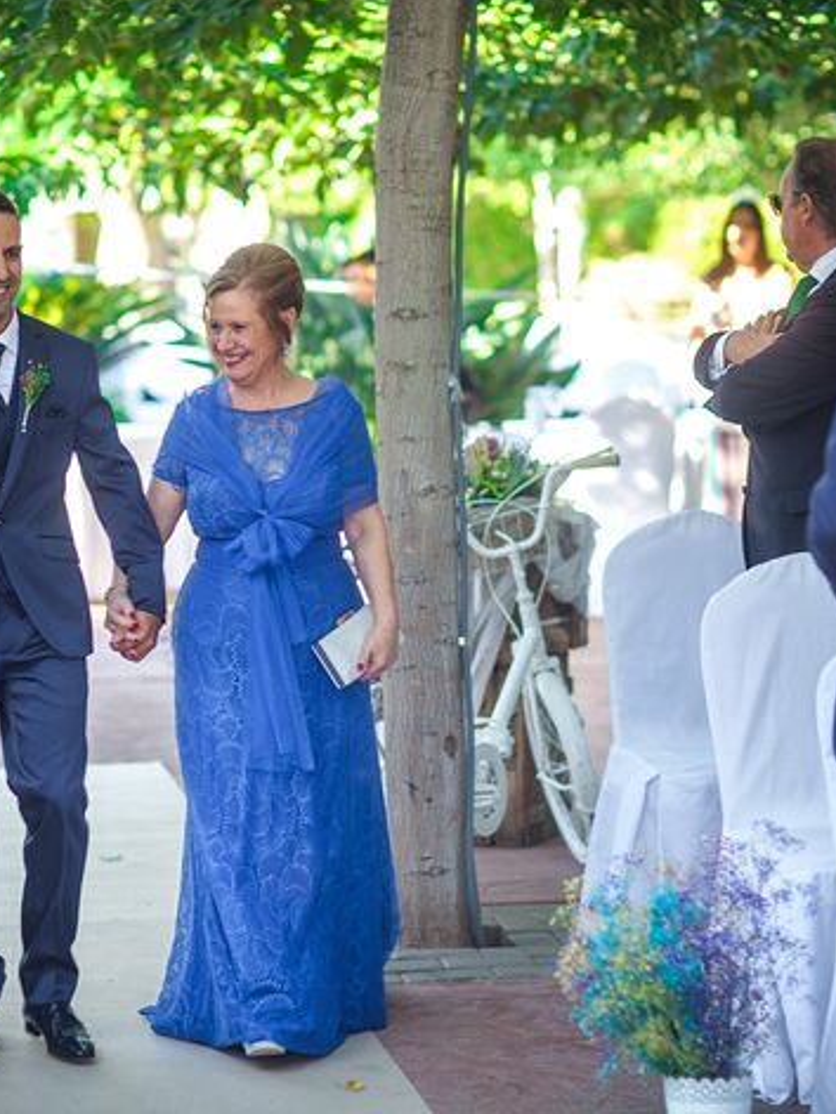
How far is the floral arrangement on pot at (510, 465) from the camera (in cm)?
888.3
